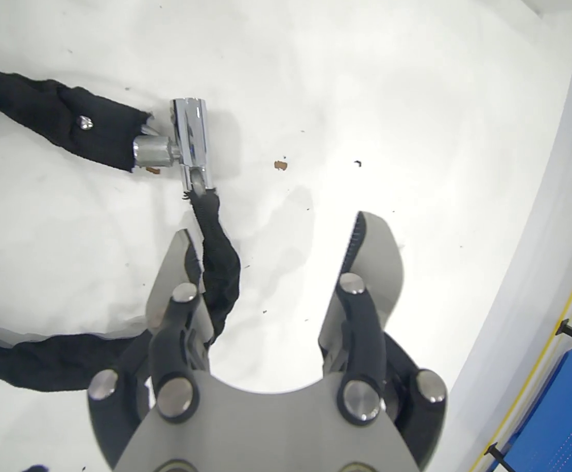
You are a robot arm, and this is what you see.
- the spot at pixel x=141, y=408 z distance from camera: 7 centimeters
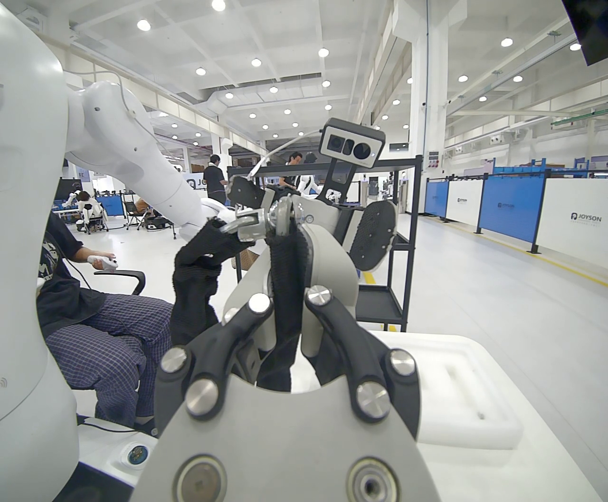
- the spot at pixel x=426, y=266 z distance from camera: 255 centimeters
